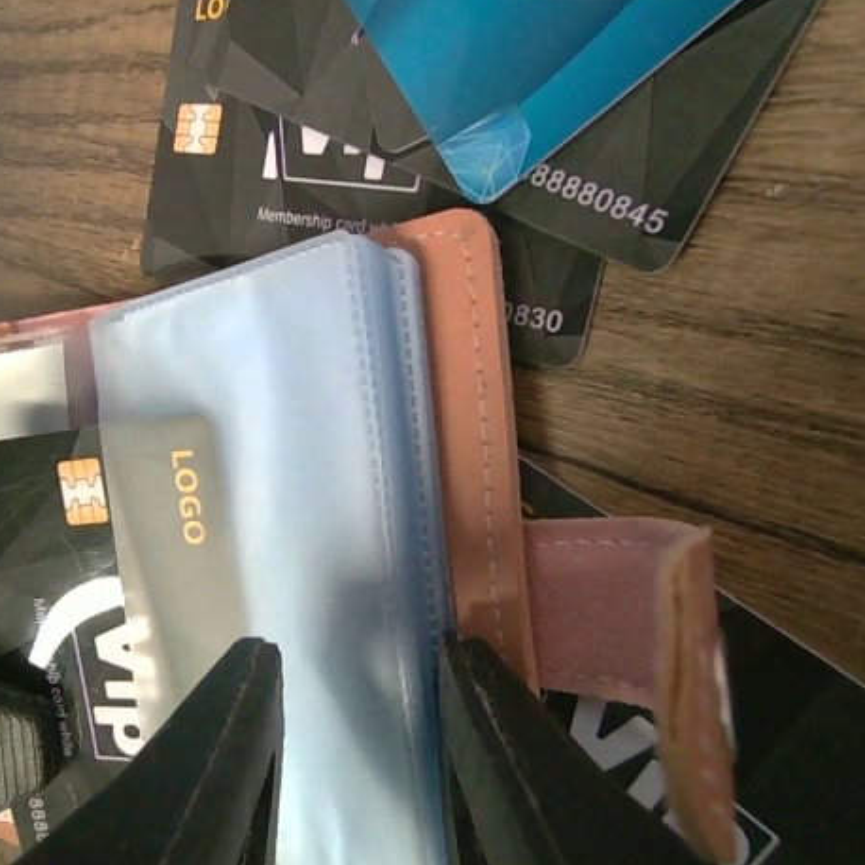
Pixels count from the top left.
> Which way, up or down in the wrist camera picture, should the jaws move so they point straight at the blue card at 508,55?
up
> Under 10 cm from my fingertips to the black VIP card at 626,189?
yes
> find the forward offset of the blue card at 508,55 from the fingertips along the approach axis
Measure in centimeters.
3.2 cm
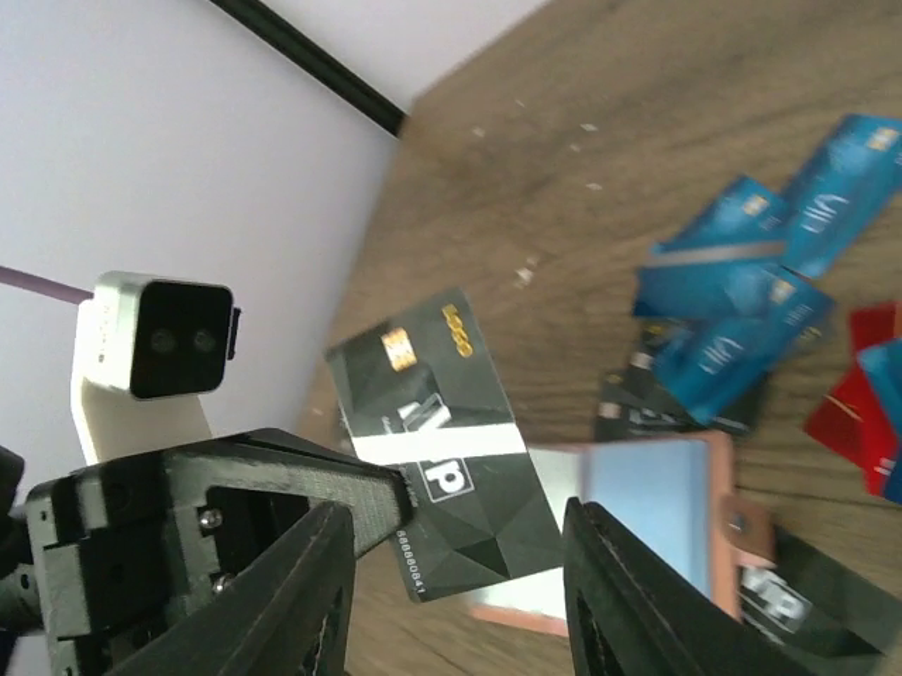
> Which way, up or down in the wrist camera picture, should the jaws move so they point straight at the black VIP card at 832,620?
down
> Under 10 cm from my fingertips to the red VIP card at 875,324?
no
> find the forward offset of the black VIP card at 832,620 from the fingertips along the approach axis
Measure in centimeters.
7.6 cm
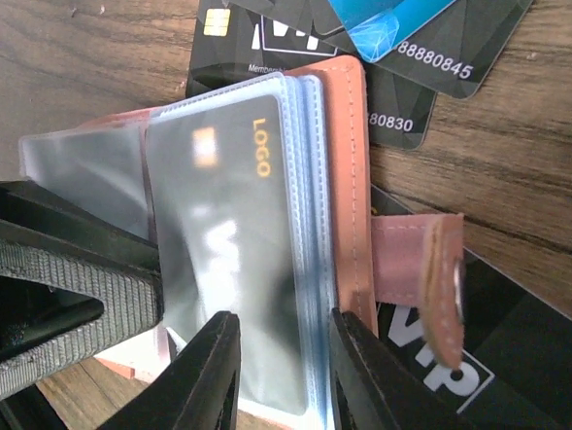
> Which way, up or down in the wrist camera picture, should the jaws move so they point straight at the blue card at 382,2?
up
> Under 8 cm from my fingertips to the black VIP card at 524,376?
yes
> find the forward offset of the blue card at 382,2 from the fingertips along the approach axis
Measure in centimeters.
3.0 cm
